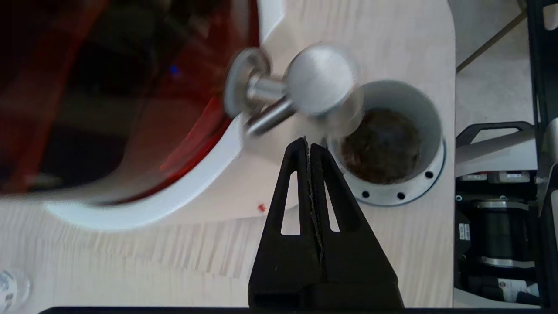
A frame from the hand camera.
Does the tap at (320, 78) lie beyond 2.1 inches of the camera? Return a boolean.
true
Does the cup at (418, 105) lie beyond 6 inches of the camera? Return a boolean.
true
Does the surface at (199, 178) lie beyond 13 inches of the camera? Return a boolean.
false
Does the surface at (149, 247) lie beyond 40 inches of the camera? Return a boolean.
false
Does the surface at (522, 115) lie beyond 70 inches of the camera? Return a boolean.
false
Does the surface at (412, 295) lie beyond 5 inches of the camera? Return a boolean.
true
